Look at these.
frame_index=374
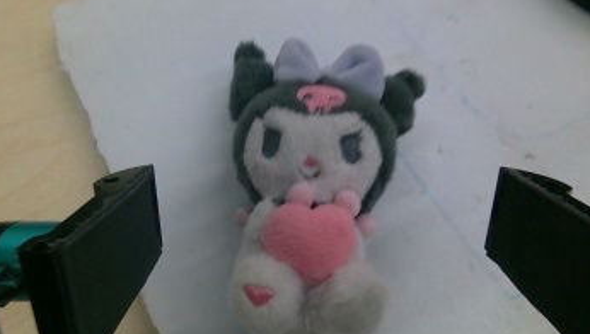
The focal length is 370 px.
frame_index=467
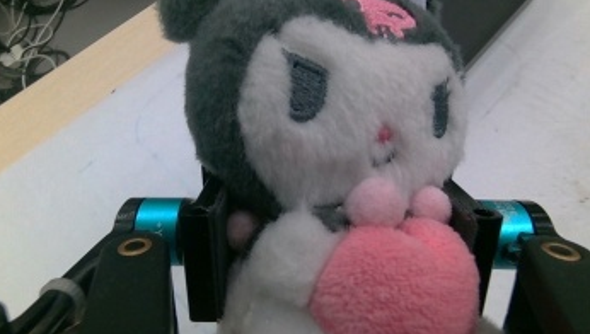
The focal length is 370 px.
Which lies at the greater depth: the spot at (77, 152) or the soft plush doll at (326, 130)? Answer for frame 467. the spot at (77, 152)
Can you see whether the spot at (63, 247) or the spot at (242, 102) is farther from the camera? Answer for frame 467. the spot at (63, 247)
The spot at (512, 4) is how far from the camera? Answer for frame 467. 34.4 centimeters
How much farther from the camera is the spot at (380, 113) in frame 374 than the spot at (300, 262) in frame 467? 7.1 centimeters
